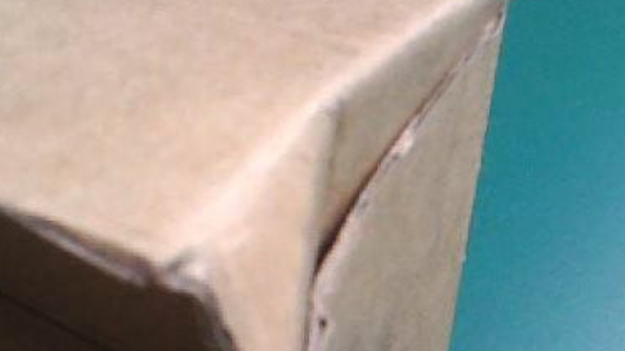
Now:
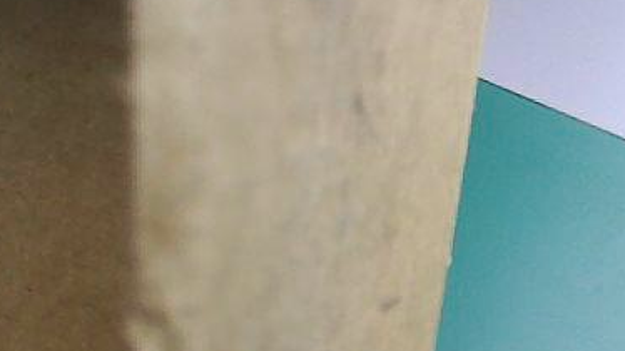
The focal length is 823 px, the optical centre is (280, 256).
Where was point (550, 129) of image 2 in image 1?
out of view
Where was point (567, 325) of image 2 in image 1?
out of view
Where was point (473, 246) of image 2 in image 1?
out of view
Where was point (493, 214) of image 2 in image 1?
out of view
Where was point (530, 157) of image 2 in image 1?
out of view
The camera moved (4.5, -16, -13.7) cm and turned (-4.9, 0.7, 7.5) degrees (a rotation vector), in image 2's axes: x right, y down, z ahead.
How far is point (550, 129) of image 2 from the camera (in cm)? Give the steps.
Same point in image 1: out of view, so can't triangulate
Depth: about 58.4 cm
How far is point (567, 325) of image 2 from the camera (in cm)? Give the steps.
Same point in image 1: out of view, so can't triangulate
Depth: about 50.0 cm
